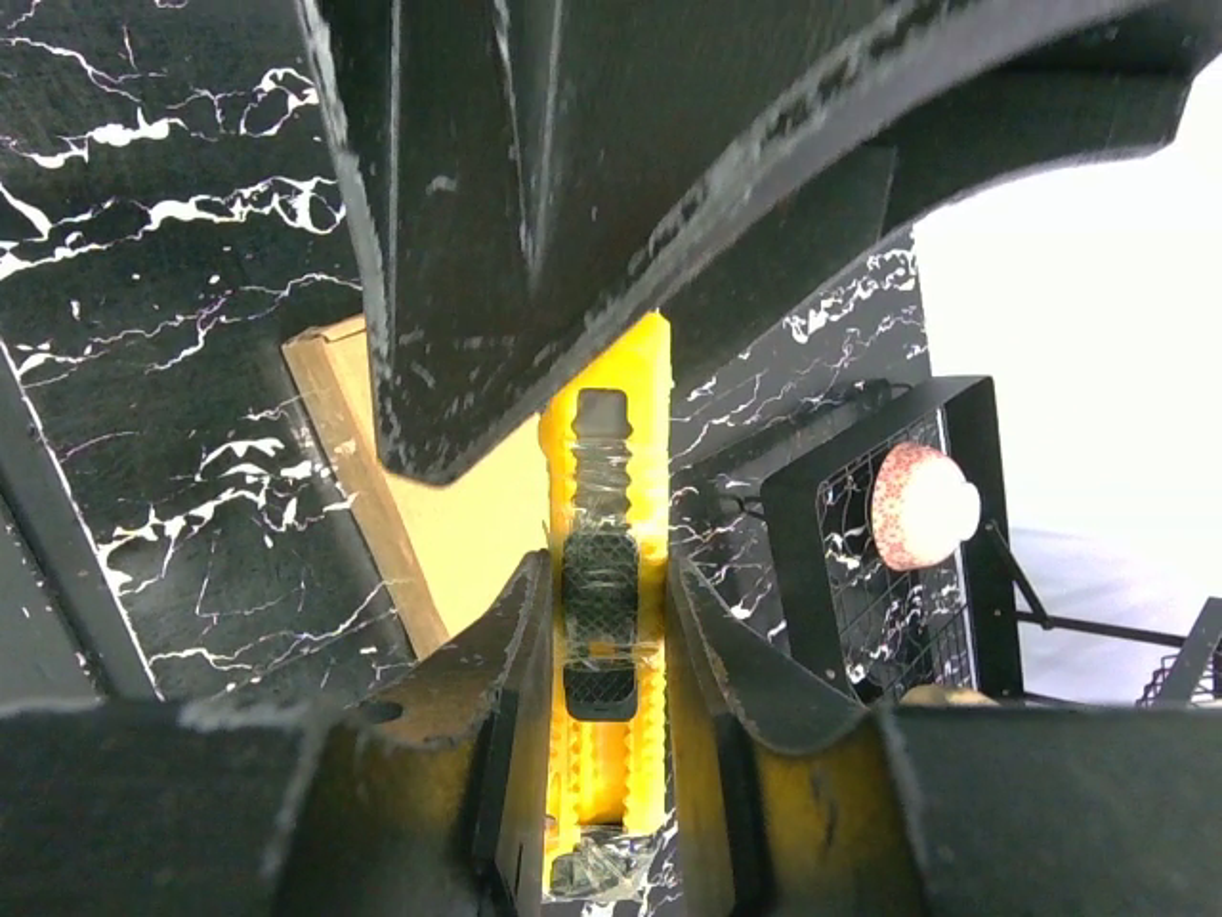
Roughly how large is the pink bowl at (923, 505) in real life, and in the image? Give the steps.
Actual span: about 10.5 cm
Edge pixels: (926, 446), (926, 566)
Apparent span = 566 - 446 = 120 px
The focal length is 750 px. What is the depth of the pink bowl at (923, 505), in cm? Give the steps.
Depth = focal length * actual span / apparent span = 750 * 10.5 / 120 = 65.6 cm
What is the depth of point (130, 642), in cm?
31.8
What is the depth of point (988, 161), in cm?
14.7
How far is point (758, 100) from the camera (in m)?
0.066
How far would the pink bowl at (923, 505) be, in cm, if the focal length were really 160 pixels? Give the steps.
Depth = focal length * actual span / apparent span = 160 * 10.5 / 120 = 14.0 cm
